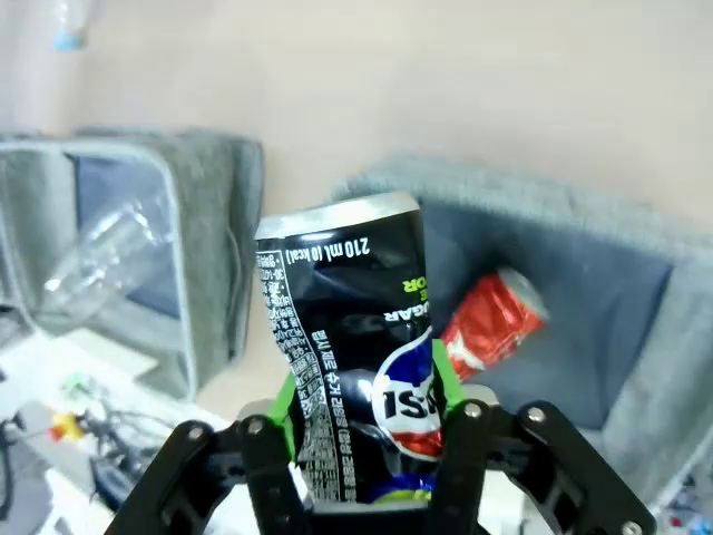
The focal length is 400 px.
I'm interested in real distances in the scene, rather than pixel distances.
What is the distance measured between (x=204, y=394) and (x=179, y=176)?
0.278m

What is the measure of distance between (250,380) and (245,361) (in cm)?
2.2

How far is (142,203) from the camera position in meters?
0.368

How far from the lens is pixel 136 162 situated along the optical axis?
356 millimetres

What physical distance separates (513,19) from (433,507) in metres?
0.303

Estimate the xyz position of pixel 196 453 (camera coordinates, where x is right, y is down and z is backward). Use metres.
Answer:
(-0.047, 0.051, -0.104)

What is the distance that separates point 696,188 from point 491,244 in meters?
0.179

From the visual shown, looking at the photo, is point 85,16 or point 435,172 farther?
point 85,16

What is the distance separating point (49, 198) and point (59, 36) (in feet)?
0.633

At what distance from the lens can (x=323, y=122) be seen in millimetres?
302

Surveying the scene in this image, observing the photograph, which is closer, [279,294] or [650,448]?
[279,294]

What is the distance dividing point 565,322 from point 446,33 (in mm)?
236

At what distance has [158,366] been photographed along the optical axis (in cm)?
36.5

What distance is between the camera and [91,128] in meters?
0.371

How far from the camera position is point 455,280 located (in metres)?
0.302

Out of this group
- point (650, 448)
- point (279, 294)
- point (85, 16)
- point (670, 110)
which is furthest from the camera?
point (85, 16)

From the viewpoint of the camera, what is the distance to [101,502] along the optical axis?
0.785 meters

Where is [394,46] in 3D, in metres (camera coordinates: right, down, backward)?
(0.028, -0.172, -0.270)

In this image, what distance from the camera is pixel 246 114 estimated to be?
1.040 ft

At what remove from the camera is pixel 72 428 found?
0.744m

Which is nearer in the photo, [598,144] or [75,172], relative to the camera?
[598,144]

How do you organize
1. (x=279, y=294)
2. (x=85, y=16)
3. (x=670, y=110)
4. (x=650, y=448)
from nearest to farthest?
1. (x=279, y=294)
2. (x=670, y=110)
3. (x=650, y=448)
4. (x=85, y=16)

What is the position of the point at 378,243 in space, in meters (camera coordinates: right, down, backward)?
(0.006, -0.009, -0.108)
